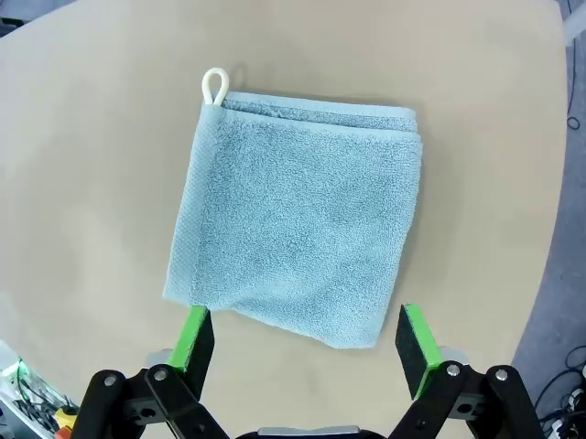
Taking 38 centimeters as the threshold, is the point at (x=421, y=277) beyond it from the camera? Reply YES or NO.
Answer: NO
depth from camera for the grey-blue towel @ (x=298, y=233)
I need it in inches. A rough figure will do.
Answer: It's about 10 inches away.
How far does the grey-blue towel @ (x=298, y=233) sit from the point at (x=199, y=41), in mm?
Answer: Estimated: 199 millimeters.
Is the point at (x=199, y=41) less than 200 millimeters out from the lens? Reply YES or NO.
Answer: NO
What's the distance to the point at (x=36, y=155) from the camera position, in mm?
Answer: Roughly 348 millimeters.
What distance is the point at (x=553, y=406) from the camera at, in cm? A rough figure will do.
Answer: Depth: 94 centimeters.
